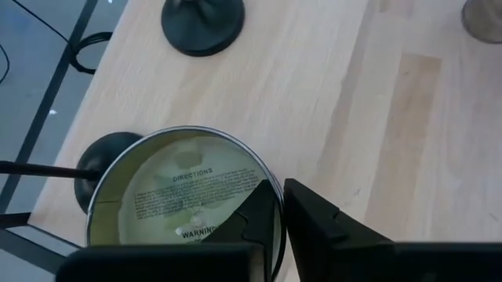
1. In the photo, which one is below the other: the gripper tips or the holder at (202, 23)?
the gripper tips
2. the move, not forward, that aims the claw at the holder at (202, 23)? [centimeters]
4.9 cm to the left, then 7.6 cm up
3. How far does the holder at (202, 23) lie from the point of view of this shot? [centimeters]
19.1 cm
